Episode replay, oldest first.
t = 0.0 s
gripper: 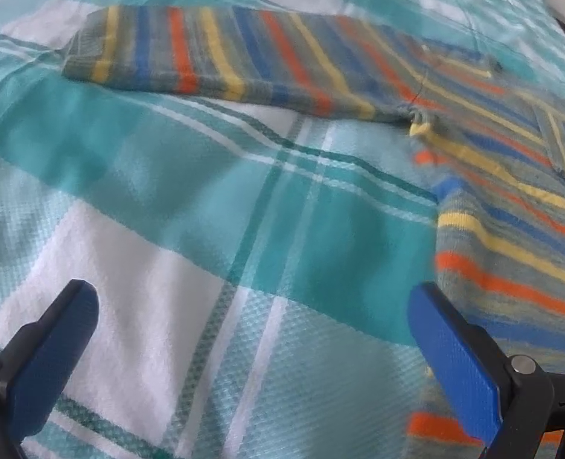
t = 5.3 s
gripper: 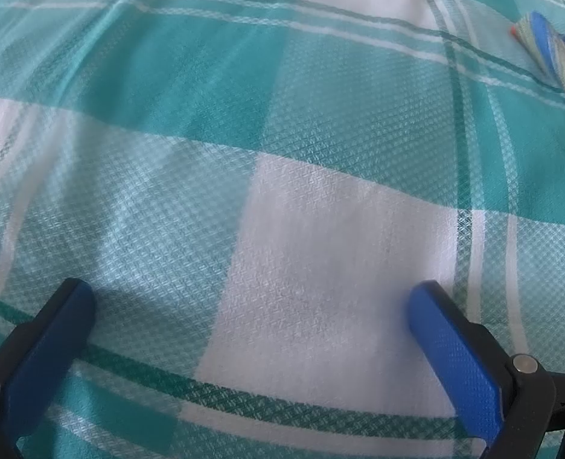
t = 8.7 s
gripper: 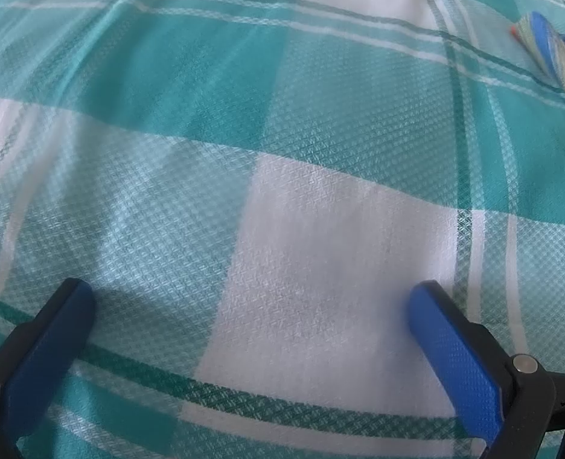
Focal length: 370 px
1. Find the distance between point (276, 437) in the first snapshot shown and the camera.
The depth is 115 millimetres.
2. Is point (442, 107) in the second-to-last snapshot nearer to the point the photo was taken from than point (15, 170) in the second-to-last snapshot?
No
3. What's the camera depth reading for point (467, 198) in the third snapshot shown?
About 112 millimetres.
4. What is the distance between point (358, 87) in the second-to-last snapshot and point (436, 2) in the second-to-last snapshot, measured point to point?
That's roughly 111 millimetres.
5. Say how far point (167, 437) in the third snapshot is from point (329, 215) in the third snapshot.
Just about 72 millimetres.
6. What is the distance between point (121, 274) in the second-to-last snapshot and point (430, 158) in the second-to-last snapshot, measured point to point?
Best guess: 102 millimetres.
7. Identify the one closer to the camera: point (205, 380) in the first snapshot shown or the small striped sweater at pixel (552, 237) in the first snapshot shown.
Pretty sure it's point (205, 380) in the first snapshot shown.
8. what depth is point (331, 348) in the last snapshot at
The camera is 87 millimetres from point (331, 348) in the last snapshot.
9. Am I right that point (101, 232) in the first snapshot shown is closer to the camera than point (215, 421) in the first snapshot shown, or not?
No
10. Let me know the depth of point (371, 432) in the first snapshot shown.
About 123 millimetres from the camera.
